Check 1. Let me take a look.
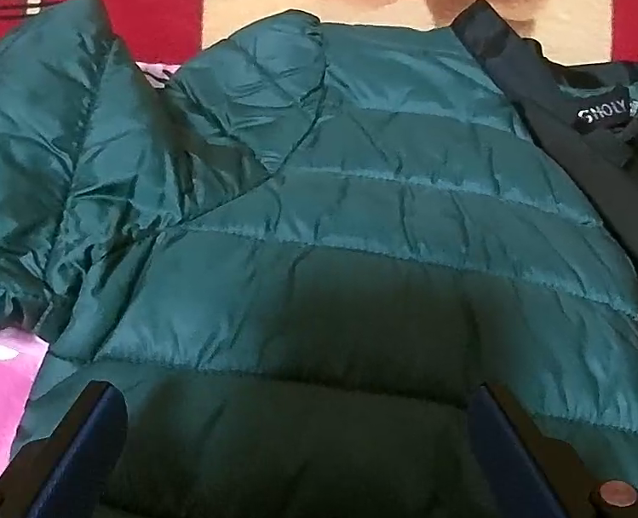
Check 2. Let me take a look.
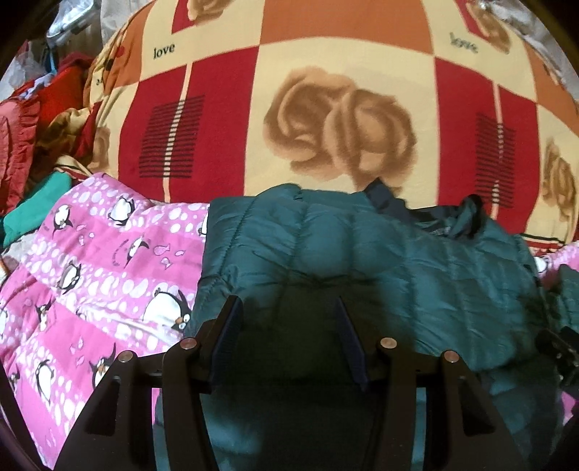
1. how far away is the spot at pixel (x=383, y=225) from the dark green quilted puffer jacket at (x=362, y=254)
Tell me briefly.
Just about 4.9 cm.
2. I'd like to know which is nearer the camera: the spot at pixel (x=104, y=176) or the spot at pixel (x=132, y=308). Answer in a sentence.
The spot at pixel (x=132, y=308) is closer to the camera.
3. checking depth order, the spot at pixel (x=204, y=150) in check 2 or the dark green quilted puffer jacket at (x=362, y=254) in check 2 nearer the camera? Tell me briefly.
The dark green quilted puffer jacket at (x=362, y=254) in check 2.
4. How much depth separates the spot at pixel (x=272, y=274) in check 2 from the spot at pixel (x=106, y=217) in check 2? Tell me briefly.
10.0 cm, approximately.
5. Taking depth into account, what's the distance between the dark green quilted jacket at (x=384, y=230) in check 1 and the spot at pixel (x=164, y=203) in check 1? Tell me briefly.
Around 7.9 cm, point to point.
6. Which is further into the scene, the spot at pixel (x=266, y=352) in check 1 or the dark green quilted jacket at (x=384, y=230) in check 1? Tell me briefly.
Farther: the dark green quilted jacket at (x=384, y=230) in check 1
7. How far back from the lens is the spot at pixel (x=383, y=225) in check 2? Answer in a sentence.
I'd estimate 19.9 cm.
